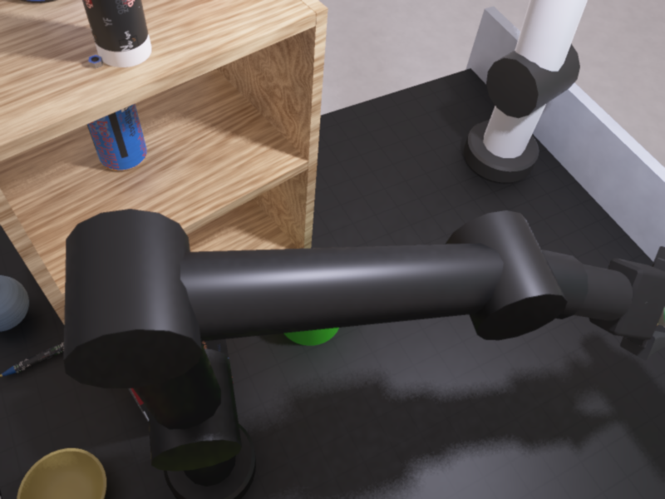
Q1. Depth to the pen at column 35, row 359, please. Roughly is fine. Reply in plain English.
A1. The camera is separated from the pen at column 35, row 359 by 754 millimetres.

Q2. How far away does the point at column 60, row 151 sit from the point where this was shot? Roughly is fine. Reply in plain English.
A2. The distance from the camera to the point at column 60, row 151 is 689 millimetres.

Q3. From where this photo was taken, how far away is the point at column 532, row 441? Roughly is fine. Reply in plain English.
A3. The scene depth at the point at column 532, row 441 is 750 millimetres.

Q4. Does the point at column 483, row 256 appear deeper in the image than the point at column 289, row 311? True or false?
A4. true

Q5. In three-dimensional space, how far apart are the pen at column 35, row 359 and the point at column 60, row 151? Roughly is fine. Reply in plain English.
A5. A string stretched from the pen at column 35, row 359 to the point at column 60, row 151 would measure 263 millimetres.

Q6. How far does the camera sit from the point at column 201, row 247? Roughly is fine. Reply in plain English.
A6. From where the picture was taken, the point at column 201, row 247 is about 862 millimetres away.

